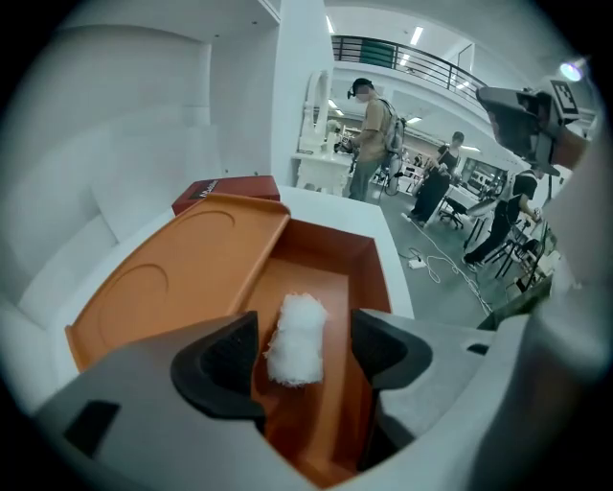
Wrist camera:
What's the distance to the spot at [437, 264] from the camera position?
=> Roughly 136.6 centimetres
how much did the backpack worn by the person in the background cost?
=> i can't tell its price from the photo.
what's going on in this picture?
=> a gripper is positioned over an open container with something inside it, on a table in a large indoor workspace with a few people in the background.
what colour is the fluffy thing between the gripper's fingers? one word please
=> white
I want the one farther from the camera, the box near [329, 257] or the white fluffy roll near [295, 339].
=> The box
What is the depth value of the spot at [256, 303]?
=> Roughly 15.4 centimetres
